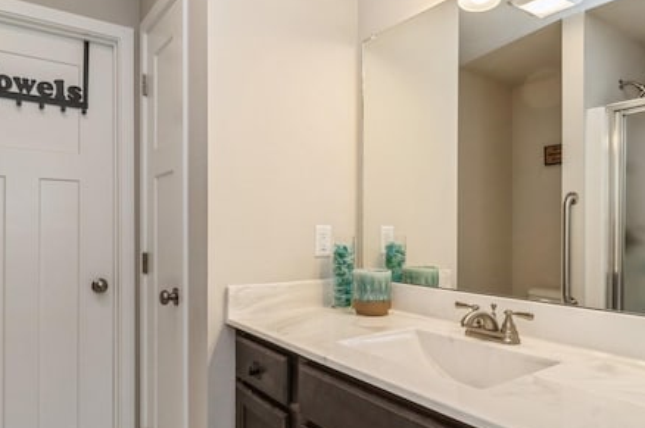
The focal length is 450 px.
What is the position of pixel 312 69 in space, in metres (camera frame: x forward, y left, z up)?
(1.76, 0.04, 0.54)

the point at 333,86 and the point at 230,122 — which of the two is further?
the point at 333,86

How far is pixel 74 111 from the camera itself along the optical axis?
6.87 feet

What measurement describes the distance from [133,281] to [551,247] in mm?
1785

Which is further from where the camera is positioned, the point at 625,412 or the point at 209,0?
the point at 209,0

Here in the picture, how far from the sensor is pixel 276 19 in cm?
167

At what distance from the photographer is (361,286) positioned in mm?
1536

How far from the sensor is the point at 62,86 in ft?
6.79

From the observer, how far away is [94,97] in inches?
84.3

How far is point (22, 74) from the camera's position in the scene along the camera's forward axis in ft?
6.52

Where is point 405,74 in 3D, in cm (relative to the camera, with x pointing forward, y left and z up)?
(173, -31, 52)

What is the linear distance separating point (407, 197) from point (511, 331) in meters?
0.66

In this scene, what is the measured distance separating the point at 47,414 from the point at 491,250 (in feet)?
6.53

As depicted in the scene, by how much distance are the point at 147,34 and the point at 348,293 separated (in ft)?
4.91

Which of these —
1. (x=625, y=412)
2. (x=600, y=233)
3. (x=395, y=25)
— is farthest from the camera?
(x=395, y=25)

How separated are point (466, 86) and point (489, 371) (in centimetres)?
90

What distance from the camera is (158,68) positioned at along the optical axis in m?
2.02

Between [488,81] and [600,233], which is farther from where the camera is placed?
[488,81]

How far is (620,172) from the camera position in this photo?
1116 mm

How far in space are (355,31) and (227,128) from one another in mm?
749

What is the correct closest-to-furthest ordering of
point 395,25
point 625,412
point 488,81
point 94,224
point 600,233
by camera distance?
point 625,412, point 600,233, point 488,81, point 395,25, point 94,224

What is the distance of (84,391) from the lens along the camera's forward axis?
6.69 feet

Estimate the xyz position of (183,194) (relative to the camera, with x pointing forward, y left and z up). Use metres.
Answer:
(1.67, 0.51, 0.07)
